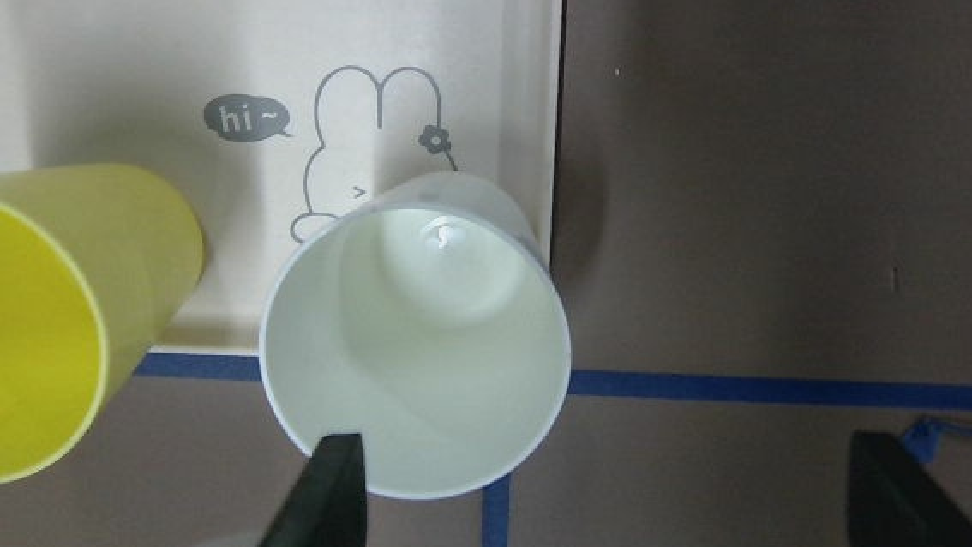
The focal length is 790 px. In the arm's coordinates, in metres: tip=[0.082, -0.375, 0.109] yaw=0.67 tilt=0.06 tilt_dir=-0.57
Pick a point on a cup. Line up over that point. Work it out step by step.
Cup: at (100, 242)
Going straight down, the gripper lands at: (583, 268)
Error right in the image: about -0.127 m
Error up in the image: about 0.033 m
Image right, in the arm's axes = (cos(yaw), sin(yaw)) = (cos(0.67), sin(0.67)) = (0.784, 0.621)
Image up, in the arm's axes = (-sin(yaw), cos(yaw)) = (-0.621, 0.784)
Move = error right * image right + error up * image up = -0.127 * (0.784, 0.621) + 0.033 * (-0.621, 0.784) = (-0.120, -0.053) m
Target = tip + move = (0.082, -0.375) + (-0.120, -0.053) = (-0.038, -0.428) m
Distance to move = sqrt((-0.120)^2 + (-0.053)^2) = 0.131 m
Lined up before the move (within 0.02 m)? 0.131 >= 0.02, so no
